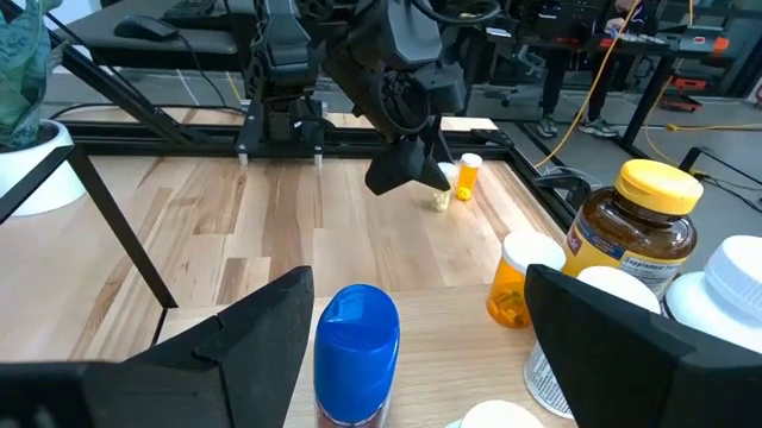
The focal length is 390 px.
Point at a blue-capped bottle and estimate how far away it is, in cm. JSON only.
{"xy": [357, 352], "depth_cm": 17.0}
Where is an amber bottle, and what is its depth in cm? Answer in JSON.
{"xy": [631, 232], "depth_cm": 24.7}
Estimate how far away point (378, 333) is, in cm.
18.0
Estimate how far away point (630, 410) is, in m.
0.067
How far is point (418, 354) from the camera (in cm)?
27.9
